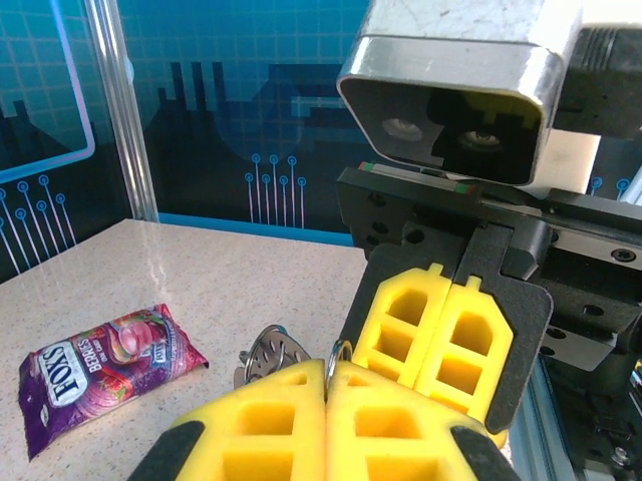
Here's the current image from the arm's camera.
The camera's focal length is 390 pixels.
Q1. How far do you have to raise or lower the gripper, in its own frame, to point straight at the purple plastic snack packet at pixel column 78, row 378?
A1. For the arm to point straight at the purple plastic snack packet at pixel column 78, row 378, its up/down shift in the gripper's own frame is 8.6 in down.

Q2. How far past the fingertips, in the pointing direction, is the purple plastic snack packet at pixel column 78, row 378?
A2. Counting only the direction the gripper points, the purple plastic snack packet at pixel column 78, row 378 is ahead of the jaw tips by 7.9 in.

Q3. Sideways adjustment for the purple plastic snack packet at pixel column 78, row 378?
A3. The TCP must translate sideways to align with the purple plastic snack packet at pixel column 78, row 378, by 9.5 in to the left.

